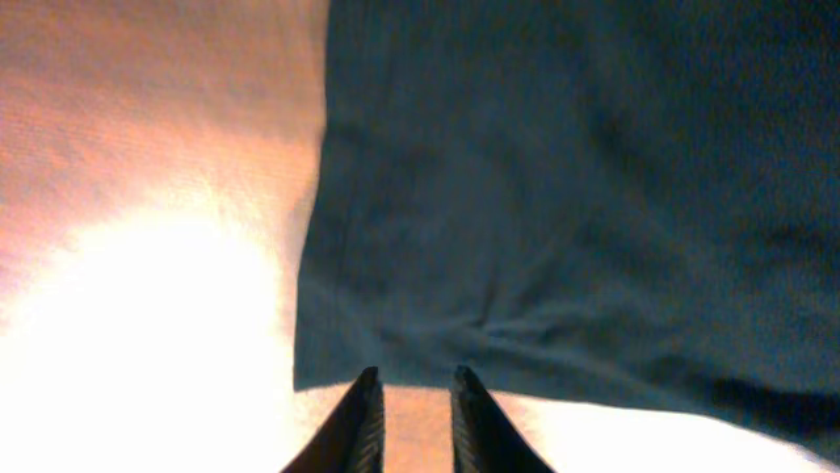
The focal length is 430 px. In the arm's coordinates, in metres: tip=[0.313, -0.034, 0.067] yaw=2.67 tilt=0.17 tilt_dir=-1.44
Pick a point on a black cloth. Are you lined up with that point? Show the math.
Black cloth: pixel (572, 238)
Where the gripper would land: (437, 265)
Gap right in the picture ≈ 0.050 m
Gap up in the picture ≈ 0.013 m
Picture right, in the arm's axes = (cos(yaw), sin(yaw)) = (cos(2.67), sin(2.67)) = (-0.891, 0.454)
Picture up, in the arm's axes = (-sin(yaw), cos(yaw)) = (-0.454, -0.891)
Move = gap right × picture right + gap up × picture up = 0.050 × (-0.891, 0.454) + 0.013 × (-0.454, -0.891) = (-0.050, 0.011) m
Goal = tip + move = (0.313, -0.034) + (-0.050, 0.011) = (0.263, -0.023) m
Length of the move = √((-0.050)² + 0.011²) = 0.051 m
Lined up (within 0.02 m)? 0.051 ≥ 0.02, so no
